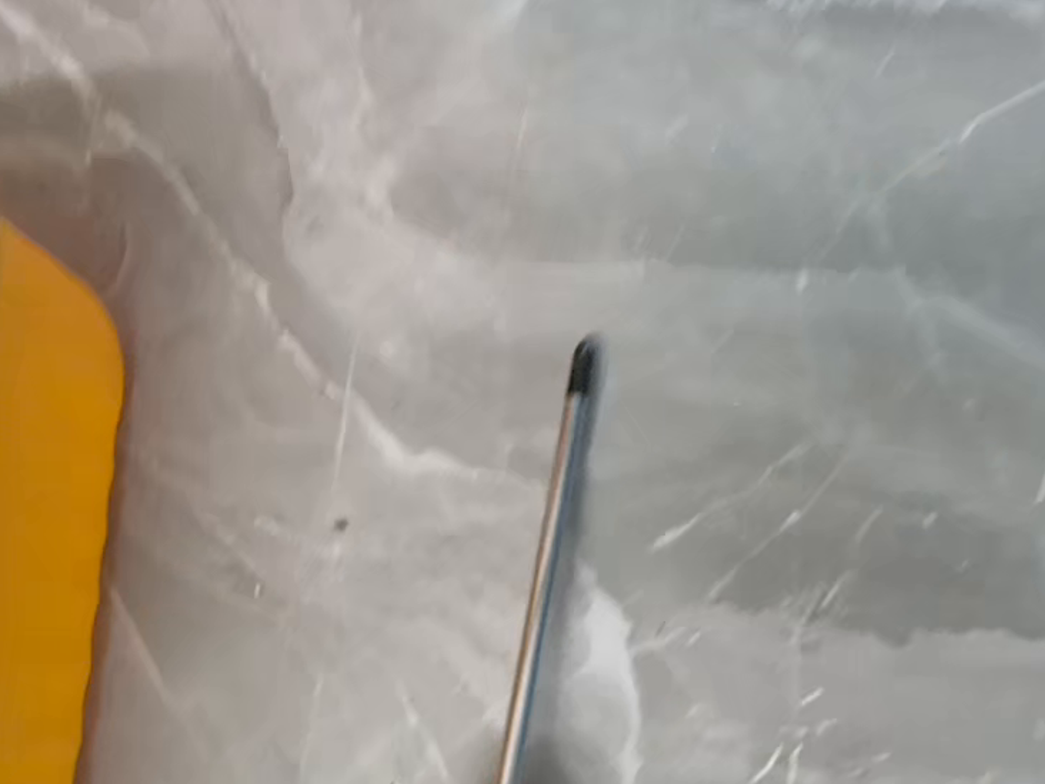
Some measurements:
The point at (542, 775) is 0.0 inches above the table.
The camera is 8.9 inches above the table.
